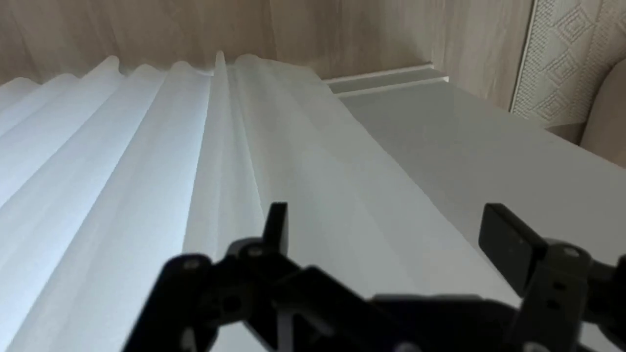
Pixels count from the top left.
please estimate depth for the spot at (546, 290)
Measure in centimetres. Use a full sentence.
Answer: The spot at (546, 290) sits 9.0 cm from the camera.
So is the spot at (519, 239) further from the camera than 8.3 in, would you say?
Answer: no
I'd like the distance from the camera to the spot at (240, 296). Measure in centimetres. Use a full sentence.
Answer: The spot at (240, 296) sits 11.4 cm from the camera.
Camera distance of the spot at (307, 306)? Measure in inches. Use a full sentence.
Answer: Measured from the camera, the spot at (307, 306) is 3.3 in away.
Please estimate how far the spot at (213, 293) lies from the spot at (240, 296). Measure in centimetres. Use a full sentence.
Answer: The spot at (213, 293) and the spot at (240, 296) are 0.9 cm apart.
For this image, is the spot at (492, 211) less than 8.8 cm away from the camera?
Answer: no
